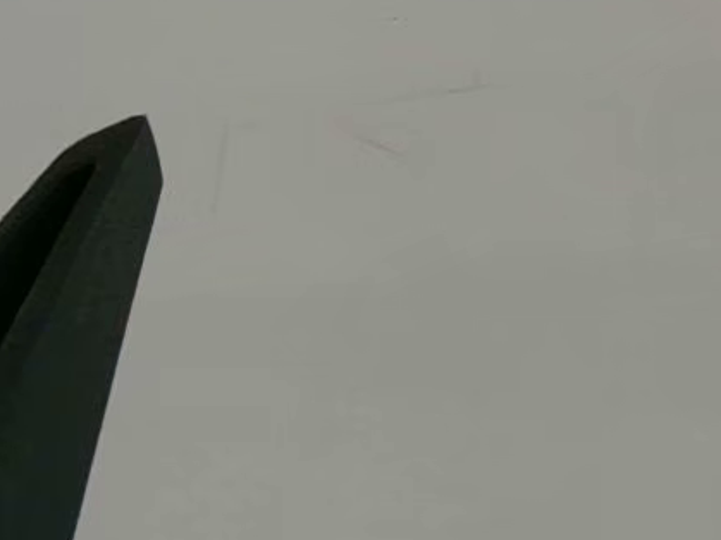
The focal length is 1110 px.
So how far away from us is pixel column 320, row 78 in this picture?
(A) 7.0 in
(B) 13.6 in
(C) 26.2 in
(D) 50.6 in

B

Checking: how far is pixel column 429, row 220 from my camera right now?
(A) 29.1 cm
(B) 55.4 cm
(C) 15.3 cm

A

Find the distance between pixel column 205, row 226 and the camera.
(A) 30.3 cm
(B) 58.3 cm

A

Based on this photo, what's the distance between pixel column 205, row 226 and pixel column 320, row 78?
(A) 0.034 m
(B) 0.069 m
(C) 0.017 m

B

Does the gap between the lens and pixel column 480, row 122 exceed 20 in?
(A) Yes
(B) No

B

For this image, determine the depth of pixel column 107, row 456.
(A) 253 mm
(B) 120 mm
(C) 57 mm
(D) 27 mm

A

